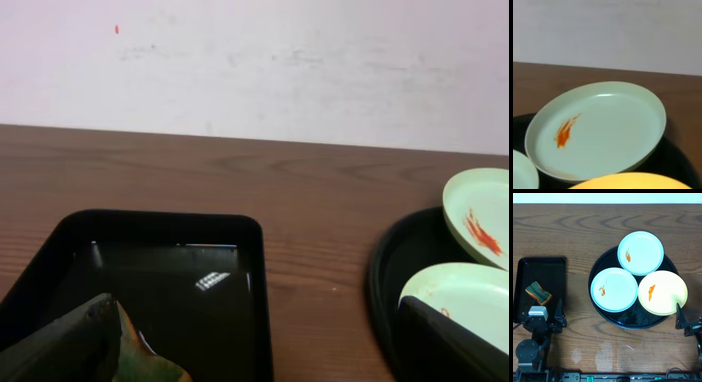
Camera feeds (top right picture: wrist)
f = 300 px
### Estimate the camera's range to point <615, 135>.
39.5 centimeters

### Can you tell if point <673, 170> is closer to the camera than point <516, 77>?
yep

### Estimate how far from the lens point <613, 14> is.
59.3 centimeters

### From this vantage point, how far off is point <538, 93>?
58.3 centimeters

